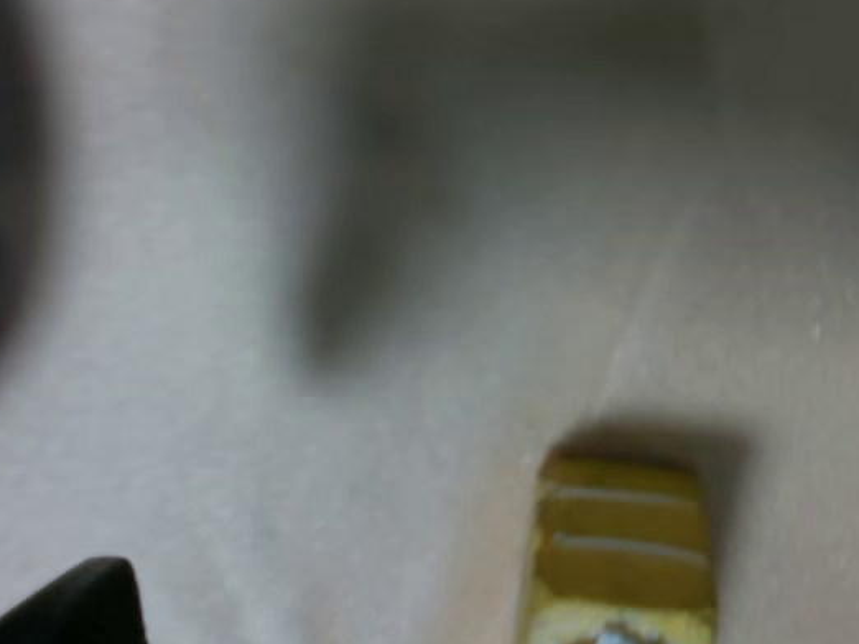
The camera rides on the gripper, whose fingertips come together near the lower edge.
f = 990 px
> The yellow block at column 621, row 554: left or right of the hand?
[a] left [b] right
b
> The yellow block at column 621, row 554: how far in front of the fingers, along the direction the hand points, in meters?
0.017 m
